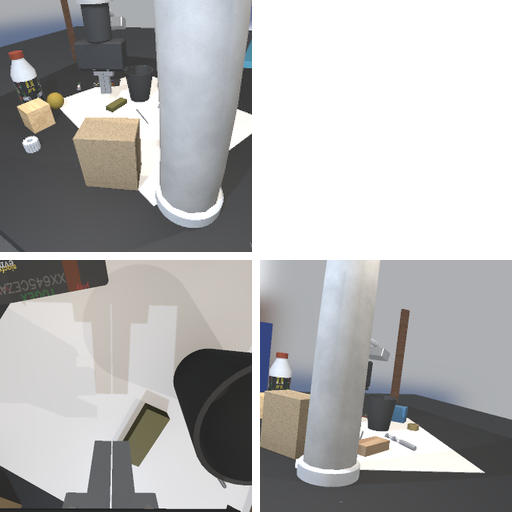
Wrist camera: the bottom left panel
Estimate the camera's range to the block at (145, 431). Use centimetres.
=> 17.9 cm
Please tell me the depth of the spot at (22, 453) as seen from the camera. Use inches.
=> 7.7 in
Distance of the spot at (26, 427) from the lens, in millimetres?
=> 185 mm
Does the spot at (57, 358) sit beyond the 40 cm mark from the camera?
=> no
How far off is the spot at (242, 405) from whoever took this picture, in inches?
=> 6.3 in
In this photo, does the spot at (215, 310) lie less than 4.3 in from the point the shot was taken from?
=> no
